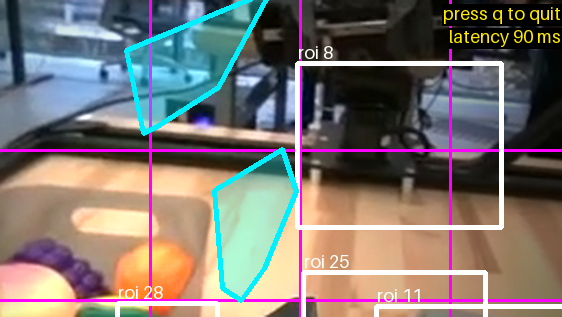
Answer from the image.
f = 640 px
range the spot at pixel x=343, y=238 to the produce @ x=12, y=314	0.33 m
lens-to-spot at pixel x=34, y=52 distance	5.27 m
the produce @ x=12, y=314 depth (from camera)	0.31 m
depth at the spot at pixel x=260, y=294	0.49 m
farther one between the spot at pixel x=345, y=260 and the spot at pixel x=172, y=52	The spot at pixel x=172, y=52
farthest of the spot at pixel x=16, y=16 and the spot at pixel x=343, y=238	The spot at pixel x=16, y=16
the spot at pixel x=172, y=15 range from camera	5.09 m
